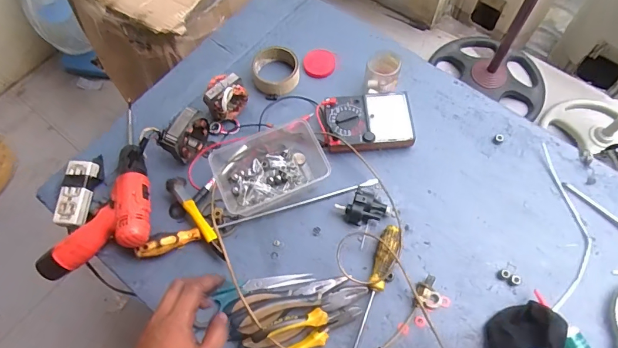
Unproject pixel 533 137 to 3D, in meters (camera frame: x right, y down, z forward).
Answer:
(0.394, -0.063, 0.736)

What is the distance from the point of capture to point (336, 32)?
0.860 m

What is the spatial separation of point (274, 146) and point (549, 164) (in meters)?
0.472

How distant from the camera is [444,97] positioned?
779 millimetres

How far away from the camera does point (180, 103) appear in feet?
2.694

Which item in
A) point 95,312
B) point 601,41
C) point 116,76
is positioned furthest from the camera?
point 601,41

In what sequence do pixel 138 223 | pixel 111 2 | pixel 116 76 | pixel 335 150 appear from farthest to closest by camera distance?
1. pixel 116 76
2. pixel 111 2
3. pixel 335 150
4. pixel 138 223

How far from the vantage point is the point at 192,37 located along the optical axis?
2.965 feet

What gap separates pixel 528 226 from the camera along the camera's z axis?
678mm

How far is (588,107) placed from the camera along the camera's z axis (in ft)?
5.619

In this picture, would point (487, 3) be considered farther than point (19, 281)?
Yes

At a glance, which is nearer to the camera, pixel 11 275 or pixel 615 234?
pixel 615 234

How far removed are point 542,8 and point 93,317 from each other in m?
2.372

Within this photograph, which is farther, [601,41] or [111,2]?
[601,41]

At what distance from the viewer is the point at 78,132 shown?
161.2 centimetres

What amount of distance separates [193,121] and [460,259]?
1.585 feet

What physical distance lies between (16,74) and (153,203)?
1.315 m

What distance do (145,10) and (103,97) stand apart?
0.949 meters

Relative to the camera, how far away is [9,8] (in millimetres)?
1476

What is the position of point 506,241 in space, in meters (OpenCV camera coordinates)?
(0.314, 0.108, 0.668)

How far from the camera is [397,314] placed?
0.630m

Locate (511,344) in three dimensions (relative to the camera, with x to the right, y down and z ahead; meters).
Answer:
(0.275, 0.231, 0.568)

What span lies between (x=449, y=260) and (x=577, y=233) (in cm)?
20.9
